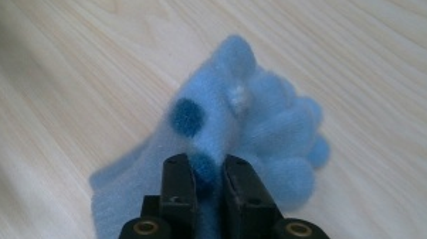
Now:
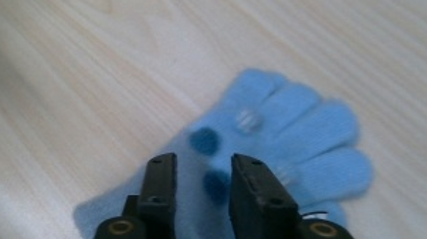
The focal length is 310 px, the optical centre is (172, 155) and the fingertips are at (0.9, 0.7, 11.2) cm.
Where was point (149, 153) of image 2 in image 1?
[147, 131]
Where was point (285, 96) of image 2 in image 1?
[261, 84]
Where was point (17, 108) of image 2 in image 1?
[35, 91]
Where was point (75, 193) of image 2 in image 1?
[84, 162]
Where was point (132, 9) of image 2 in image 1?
[135, 10]
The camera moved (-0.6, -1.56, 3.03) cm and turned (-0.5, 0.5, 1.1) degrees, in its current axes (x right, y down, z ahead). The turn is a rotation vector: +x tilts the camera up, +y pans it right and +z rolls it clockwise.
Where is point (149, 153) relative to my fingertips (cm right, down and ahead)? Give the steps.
Same point in image 1: (147, 131)
Lens distortion: small
With the camera's turn undone = (147, 131) rotated by (0.5, -0.5, -1.1) degrees = (144, 129)
Parallax in y = 129 - 153 = -24 px
Pixels from centre = 129 - 155 = -26 px
Depth = (focal length · move down - pixels from centre · move ahead) / parallax = (310 · (-1.56) - (-26) · 3.03) / (-24) = (-483.6 - (-78.78)) / (-24) = -404.82 / (-24) = 16.9 cm
Right of the camera = (x - centre x) · depth / focal length = (149 - 172) · 16.9 / 310 = -1.3 cm
Down from the camera = (y - centre y) · depth / focal length = (153 - 155) · 16.9 / 310 = -0.1 cm
From the fingertips = (right, down, depth) - fingertips = (-1.3, -0.1, 16.9) - (0.9, 0.7, 11.2) = (-2.2, -0.8, 5.7) cm
Between the fingers? no
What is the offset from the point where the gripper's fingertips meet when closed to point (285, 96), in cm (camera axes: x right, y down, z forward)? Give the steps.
Same point in image 1: (261, 84)
Lens distortion: small
With the camera's turn undone = (261, 84) rotated by (0.5, -0.5, -1.1) degrees = (257, 80)
Parallax in x = 257 - 285 = -28 px
Pixels from centre = 257 - 172 = 85 px
Depth = (focal length · move right - pixels from centre · move ahead) / parallax = (310 · (-0.6) - 85 · 3.03) / (-28) = (-186 - 257.55) / (-28) = -443.55 / (-28) = 15.8 cm
Right of the camera = (x - centre x) · depth / focal length = (285 - 172) · 15.8 / 310 = 5.8 cm
Down from the camera = (y - centre y) · depth / focal length = (96 - 155) · 15.8 / 310 = -3.0 cm
From the fingertips = (right, down, depth) - fingertips = (5.8, -3.0, 15.8) - (0.9, 0.7, 11.2) = (4.9, -3.7, 4.6) cm
Between the fingers? no
